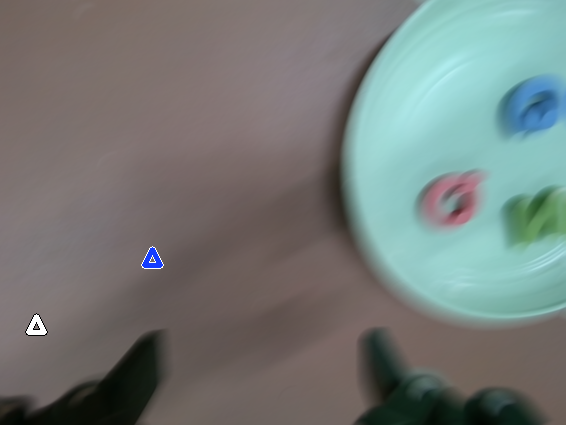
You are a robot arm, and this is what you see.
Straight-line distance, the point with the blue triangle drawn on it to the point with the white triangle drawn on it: 3.7 inches.
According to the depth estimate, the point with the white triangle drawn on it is 9.0 inches from the camera.
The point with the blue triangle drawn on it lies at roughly 8.7 inches from the camera.
